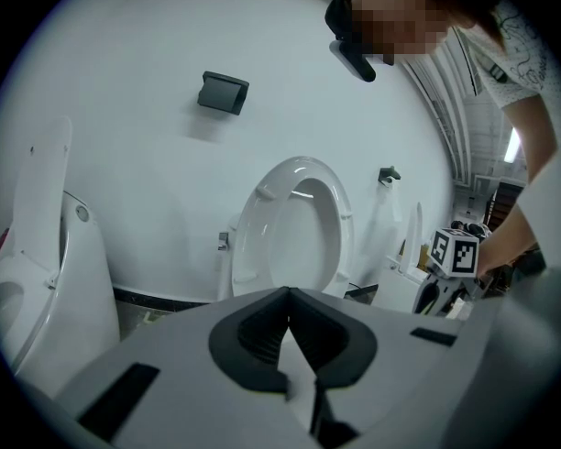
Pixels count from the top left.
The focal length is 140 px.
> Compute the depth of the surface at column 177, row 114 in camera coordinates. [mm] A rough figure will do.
387 millimetres
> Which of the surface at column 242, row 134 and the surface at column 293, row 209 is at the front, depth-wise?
the surface at column 293, row 209
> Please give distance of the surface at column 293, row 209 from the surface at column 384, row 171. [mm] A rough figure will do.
877 millimetres
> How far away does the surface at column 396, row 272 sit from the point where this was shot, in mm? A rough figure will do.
770 millimetres
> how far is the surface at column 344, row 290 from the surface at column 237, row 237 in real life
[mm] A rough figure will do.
366 millimetres
